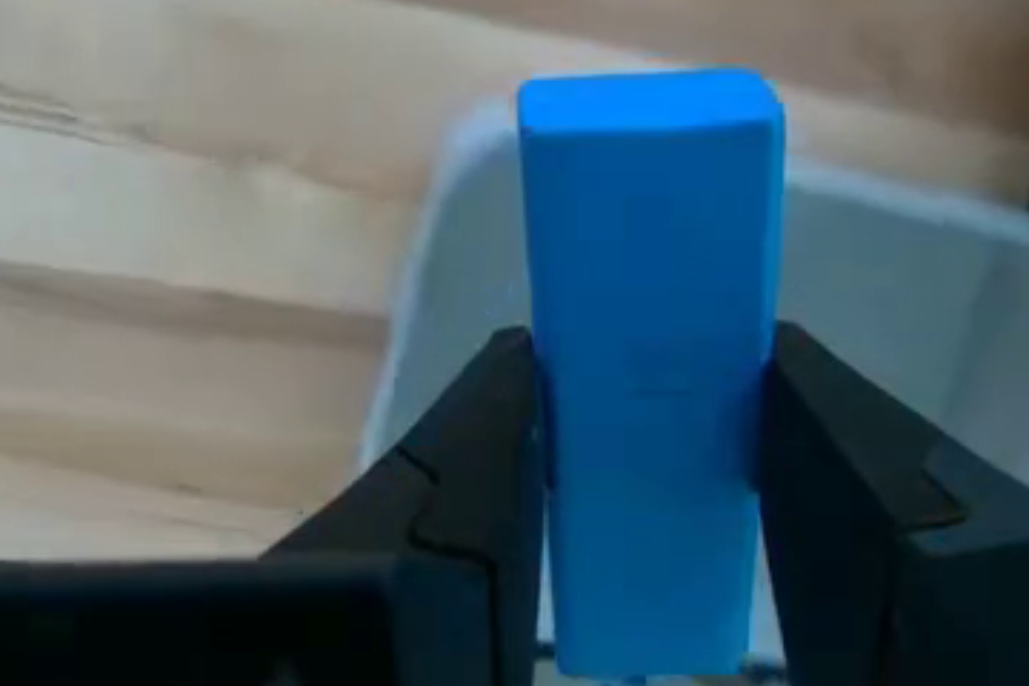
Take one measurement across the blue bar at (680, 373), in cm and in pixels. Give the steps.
Physical size ≈ 2.2 cm
Opposite edges: (546, 377), (761, 371)
Size in the image = sqrt((761 - 546)^2 + (377 - 371)^2) = 215 px
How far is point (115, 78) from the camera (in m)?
0.24
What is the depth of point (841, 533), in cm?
7.0
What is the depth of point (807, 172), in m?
0.19
